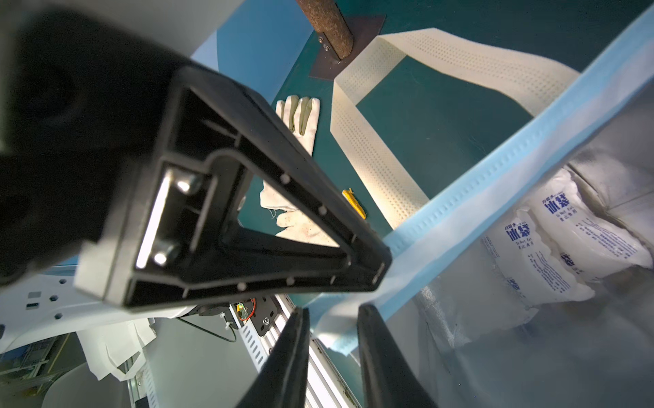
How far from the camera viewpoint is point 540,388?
0.839 ft

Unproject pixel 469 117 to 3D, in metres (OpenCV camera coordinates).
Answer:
(0.217, -0.109, 0.348)

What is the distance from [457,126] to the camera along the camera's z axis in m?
0.353

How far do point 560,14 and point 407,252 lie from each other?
446mm

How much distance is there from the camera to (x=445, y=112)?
1.202 feet

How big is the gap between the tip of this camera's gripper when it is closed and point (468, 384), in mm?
315

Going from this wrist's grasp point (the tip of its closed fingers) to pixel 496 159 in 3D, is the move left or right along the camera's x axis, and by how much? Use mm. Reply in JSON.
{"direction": "right", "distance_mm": 55}

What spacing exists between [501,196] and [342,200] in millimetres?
54

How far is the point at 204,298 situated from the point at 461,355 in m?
0.352

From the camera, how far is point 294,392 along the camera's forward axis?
64 mm

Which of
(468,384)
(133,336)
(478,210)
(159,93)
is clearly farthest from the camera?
(133,336)

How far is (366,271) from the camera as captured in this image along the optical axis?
0.268ft

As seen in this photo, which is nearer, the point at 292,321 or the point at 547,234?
the point at 292,321

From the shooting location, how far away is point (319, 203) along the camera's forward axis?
0.240 ft

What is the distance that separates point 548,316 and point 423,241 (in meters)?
0.304

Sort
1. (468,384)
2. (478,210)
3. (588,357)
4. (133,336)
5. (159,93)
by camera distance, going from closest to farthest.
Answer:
1. (159,93)
2. (478,210)
3. (588,357)
4. (468,384)
5. (133,336)

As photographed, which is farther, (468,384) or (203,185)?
(468,384)

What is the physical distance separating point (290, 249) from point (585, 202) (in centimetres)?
36.1

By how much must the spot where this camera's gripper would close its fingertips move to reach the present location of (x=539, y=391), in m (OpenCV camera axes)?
(0.237, 0.156, 0.161)

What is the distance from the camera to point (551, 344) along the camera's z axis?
259 millimetres

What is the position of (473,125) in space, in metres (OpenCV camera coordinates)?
(0.220, -0.096, 0.342)

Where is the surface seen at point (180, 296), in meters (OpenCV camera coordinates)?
(-0.045, 0.029, 0.070)

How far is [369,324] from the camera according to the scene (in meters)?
0.075

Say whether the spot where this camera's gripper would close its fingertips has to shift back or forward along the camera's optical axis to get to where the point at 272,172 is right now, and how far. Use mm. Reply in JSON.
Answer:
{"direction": "back", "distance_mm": 29}

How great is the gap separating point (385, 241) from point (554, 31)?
0.432 m

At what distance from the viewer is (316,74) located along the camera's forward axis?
0.520 metres

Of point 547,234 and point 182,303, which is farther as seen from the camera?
point 547,234
